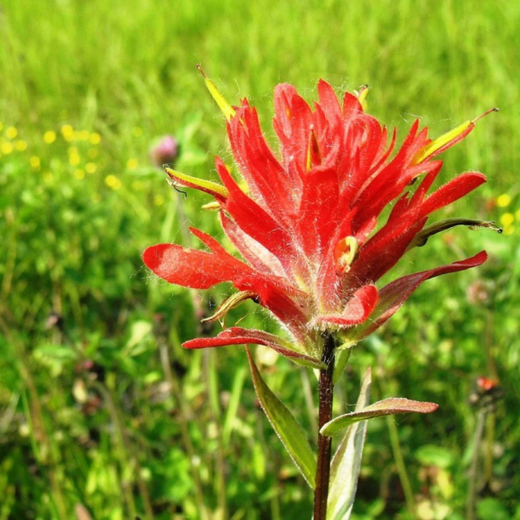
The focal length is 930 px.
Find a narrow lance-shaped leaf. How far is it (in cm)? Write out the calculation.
Pixel: (285, 427)
Edge pixels: (246, 348), (314, 485)
Size in pixels = sqrt((314 - 246)^2 + (485 - 348)^2) = 153 px
Physical size: about 2.8 cm
Distance = focal length * physical size / size in pixels = 930 * 2.8 / 153 = 17.0 cm
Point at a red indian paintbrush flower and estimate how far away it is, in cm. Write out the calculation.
Pixel: (317, 219)
Edge pixels: (184, 343), (475, 120)
Size in pixels = sqrt((475 - 184)^2 + (343 - 120)^2) = 367 px
Physical size: about 6.2 cm
Distance = focal length * physical size / size in pixels = 930 * 6.2 / 367 = 15.7 cm
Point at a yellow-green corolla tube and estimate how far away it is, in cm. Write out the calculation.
Pixel: (198, 184)
Edge pixels: (166, 172), (228, 194)
Size in pixels = sqrt((228 - 166)^2 + (194 - 172)^2) = 66 px
Physical size: about 1.1 cm
Distance = focal length * physical size / size in pixels = 930 * 1.1 / 66 = 15.5 cm
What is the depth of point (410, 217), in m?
0.152
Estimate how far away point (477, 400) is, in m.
0.236
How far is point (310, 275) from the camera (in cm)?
16.1
